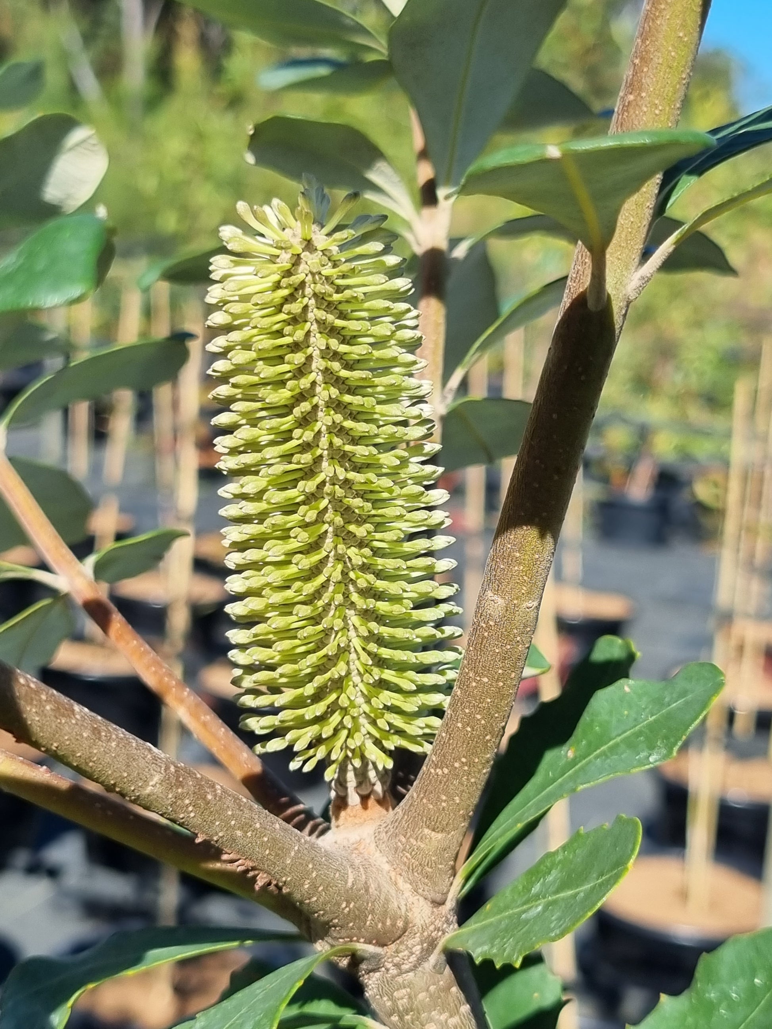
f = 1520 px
[request] For my lab report, what is the width of the banksia flower spike at column 331, row 490? [cm]
[reply] around 5.0 centimetres
[request] What length does the banksia flower spike at column 331, row 490 have? [cm]
[reply] around 14.1 centimetres
[request] Camera-to-green leaf at column 603, row 750 range? [cm]
[reply] around 34.9 centimetres
